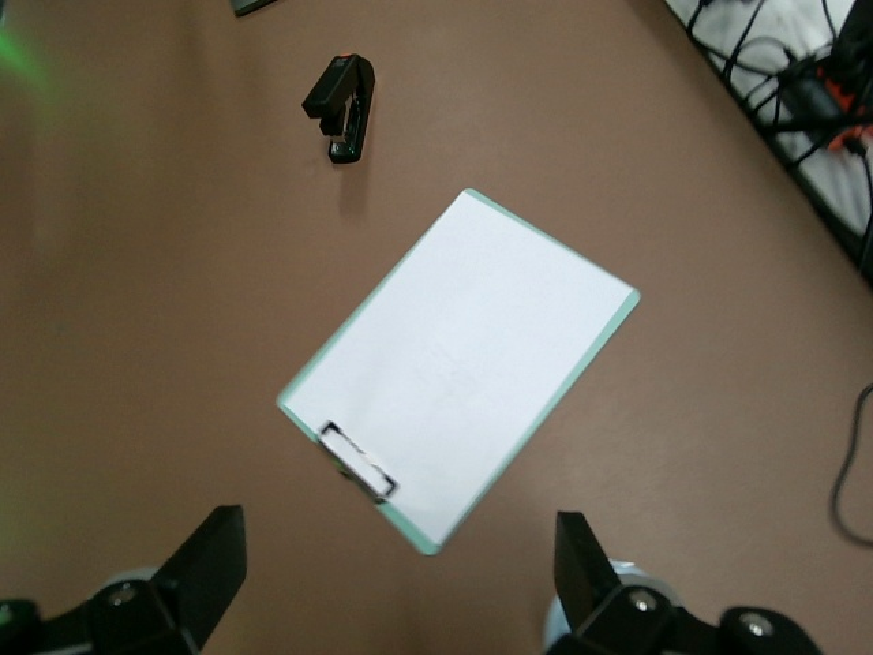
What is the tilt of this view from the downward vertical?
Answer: about 24 degrees
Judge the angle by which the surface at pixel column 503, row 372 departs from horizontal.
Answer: about 0 degrees
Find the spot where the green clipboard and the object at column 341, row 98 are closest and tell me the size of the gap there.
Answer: about 13 centimetres
